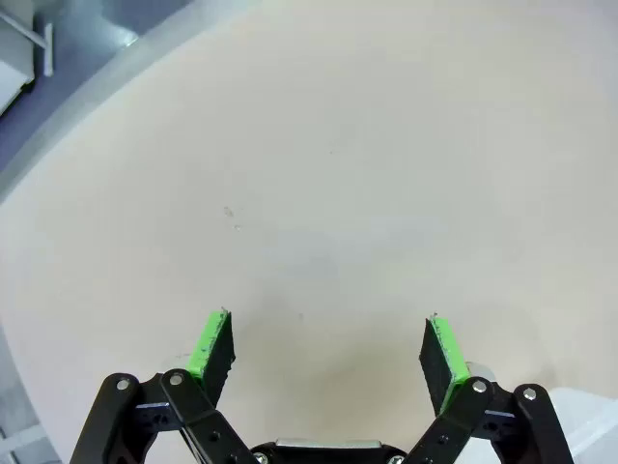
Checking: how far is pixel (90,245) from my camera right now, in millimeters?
271 mm.
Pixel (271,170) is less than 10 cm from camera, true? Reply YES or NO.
NO.
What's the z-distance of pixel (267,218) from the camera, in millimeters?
249 mm.
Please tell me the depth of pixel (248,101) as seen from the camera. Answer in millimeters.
262 mm.
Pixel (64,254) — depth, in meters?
0.275 m.
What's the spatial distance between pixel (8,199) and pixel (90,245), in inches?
6.7 in.
